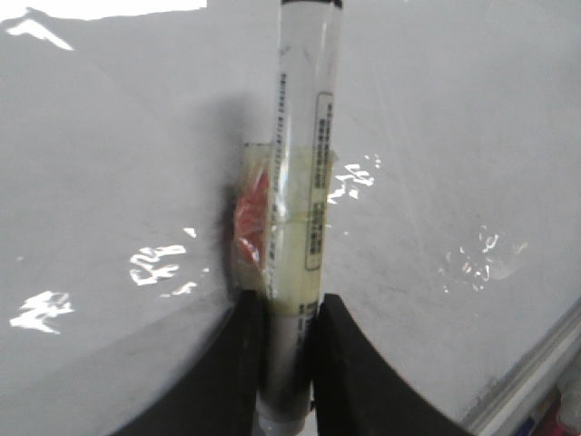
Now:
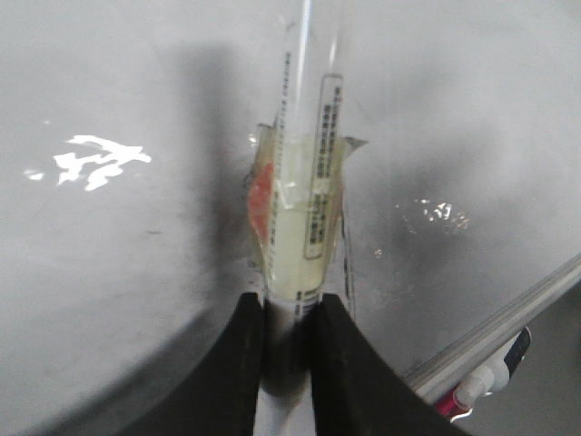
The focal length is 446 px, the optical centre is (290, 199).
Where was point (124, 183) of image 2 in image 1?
[125, 232]
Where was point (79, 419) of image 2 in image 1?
out of view
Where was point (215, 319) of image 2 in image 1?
hidden
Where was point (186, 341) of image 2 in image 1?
hidden
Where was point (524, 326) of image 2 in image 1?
out of view
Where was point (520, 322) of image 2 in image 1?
out of view
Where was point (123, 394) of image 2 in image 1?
out of view
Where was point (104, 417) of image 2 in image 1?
out of view
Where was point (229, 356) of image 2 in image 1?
on the gripper
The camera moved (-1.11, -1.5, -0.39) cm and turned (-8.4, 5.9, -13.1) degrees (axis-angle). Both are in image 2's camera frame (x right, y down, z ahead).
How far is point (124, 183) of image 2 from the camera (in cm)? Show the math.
Match in image 1: (125, 232)
Lens distortion: small
With the camera's turn undone = (125, 232) rotated by (8.4, -5.9, 13.1) degrees = (74, 121)
Parallax in y = 121 - 183 = -62 px
Pixels from centre = 121 - 199 = -78 px
Depth = (focal length * move down - pixels from centre * move ahead) / parallax = (446 * (-1.5) - (-78) * (-0.39)) / (-62) = (-669 - 30.42) / (-62) = -699.42 / (-62) = 11.3 cm
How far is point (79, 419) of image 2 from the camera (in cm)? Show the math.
Match in image 1: out of view, so can't triangulate
Depth ~ 11.5 cm
